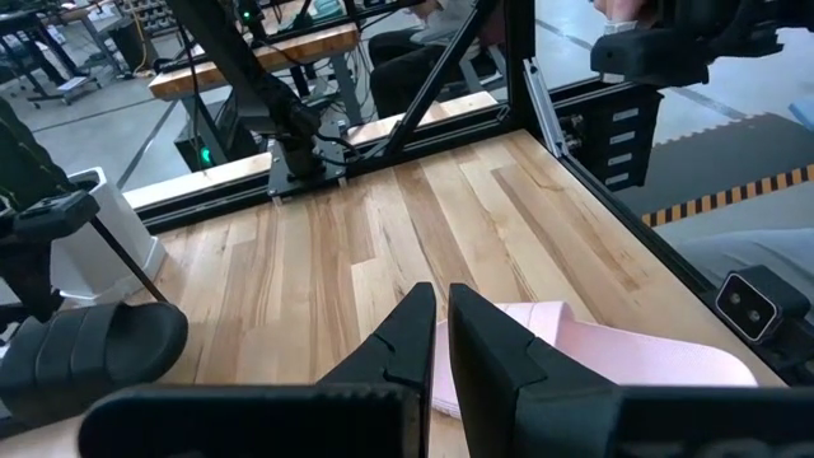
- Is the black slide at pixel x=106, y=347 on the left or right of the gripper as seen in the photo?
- Left.
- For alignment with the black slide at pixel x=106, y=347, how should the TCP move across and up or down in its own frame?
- Left by 11.0 in, down by 6.4 in.
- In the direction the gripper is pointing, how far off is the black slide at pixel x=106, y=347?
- 8.1 in.
